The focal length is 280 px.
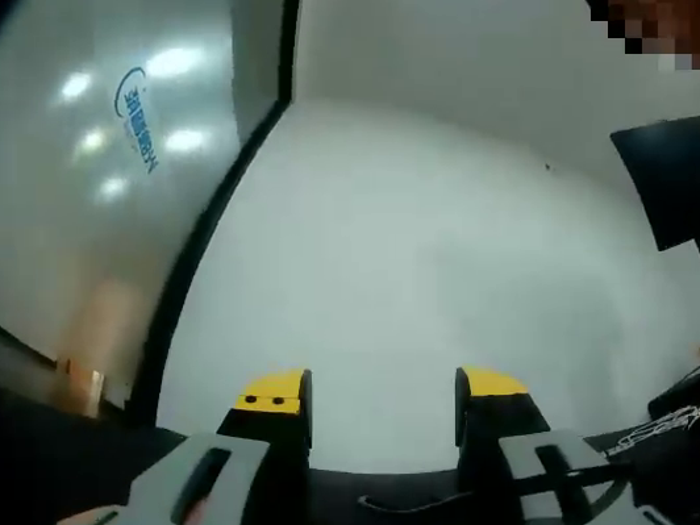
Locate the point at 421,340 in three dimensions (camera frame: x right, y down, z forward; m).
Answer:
(0.197, 0.220, 0.744)

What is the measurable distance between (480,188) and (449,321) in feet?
2.289

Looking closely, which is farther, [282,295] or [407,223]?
[407,223]

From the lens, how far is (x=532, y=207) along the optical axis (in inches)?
44.90

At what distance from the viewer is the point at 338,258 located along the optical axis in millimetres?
856

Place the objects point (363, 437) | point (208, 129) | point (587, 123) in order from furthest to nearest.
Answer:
1. point (587, 123)
2. point (208, 129)
3. point (363, 437)

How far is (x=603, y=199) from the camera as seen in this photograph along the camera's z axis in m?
1.373

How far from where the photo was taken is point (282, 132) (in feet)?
3.894

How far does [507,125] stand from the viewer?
1385mm

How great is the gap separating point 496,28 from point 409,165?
936 millimetres

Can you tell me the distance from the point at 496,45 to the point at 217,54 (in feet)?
4.386

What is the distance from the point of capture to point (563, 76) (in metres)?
0.985

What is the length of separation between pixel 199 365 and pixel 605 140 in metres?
2.579

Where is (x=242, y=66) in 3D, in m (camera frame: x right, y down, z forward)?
(-0.429, -0.722, 0.802)

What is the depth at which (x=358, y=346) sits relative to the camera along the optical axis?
0.716m

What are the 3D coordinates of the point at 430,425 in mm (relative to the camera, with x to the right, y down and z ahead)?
(198, 429, 615)

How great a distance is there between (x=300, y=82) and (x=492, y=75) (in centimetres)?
109.4

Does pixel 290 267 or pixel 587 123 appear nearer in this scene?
pixel 290 267

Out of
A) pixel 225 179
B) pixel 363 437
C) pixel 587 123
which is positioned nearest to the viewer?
pixel 363 437

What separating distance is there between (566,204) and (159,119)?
1.855 meters

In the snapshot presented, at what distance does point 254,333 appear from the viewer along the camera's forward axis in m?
0.697

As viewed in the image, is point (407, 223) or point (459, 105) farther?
point (459, 105)

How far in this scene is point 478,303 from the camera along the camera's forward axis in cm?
82.5
